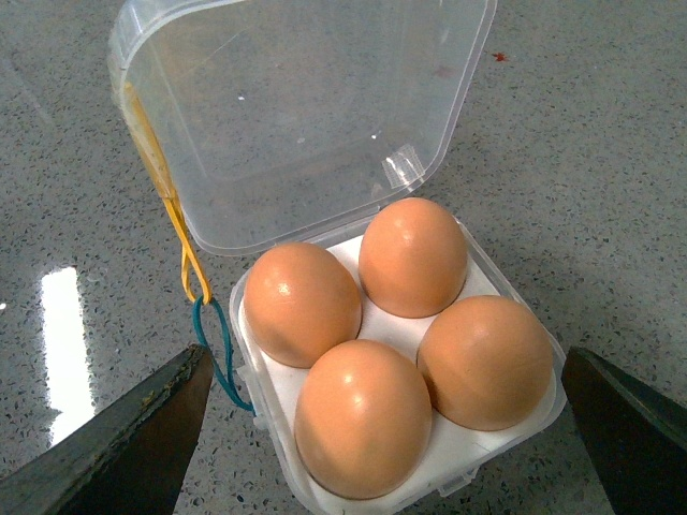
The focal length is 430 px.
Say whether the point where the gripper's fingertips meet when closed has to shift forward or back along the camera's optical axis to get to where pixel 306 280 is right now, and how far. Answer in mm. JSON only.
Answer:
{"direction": "forward", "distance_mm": 34}

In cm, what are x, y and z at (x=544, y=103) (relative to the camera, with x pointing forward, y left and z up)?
(28.0, -13.2, 10.5)

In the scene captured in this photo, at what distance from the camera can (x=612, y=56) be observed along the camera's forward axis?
1.014 feet

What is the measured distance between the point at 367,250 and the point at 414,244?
1.8 cm

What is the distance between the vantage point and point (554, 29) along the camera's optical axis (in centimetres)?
33.4

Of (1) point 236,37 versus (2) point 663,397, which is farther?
(1) point 236,37

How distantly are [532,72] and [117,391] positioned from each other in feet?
1.057

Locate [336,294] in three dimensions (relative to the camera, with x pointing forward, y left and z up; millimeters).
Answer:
(139, 3, -10)

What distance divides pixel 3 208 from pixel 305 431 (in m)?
0.227

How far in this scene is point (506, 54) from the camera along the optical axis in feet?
1.041

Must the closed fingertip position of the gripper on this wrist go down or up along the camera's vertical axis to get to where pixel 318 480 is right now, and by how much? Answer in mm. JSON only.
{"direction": "down", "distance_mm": 39}

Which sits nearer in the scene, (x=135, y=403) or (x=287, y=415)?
(x=135, y=403)

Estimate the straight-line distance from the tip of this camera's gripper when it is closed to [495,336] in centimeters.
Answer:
4.1

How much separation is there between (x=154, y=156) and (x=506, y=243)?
17.0 centimetres

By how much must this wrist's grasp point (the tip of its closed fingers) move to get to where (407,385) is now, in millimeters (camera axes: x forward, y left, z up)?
(17, -9, -11)

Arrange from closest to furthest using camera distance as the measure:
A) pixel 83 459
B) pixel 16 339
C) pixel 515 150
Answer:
pixel 83 459
pixel 16 339
pixel 515 150

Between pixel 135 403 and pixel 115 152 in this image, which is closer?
pixel 135 403

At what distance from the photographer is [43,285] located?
206 mm

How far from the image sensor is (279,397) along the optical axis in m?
0.139

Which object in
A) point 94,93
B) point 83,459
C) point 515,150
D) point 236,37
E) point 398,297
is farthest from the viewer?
point 94,93

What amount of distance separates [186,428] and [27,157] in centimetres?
25.7

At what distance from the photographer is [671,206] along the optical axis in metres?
0.225

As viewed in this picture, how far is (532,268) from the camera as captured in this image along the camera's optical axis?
0.676 feet

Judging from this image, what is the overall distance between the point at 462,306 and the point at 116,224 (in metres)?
0.187

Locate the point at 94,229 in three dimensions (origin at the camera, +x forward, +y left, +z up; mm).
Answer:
(225, 132, 18)

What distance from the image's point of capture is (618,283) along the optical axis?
0.654ft

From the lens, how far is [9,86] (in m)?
0.304
